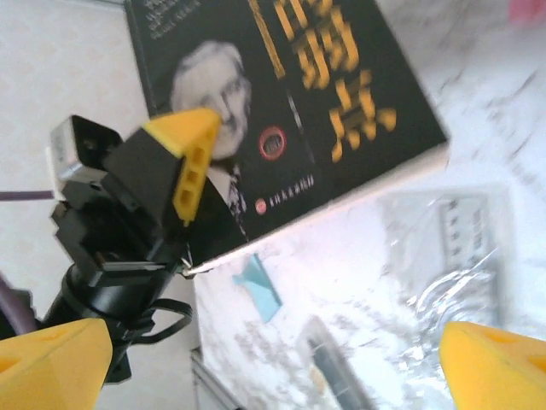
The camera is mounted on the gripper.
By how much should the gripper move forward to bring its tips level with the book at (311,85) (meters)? Approximately 0.100 m.
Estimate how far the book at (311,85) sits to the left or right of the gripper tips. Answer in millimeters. 17 mm right to line up with the book at (311,85).
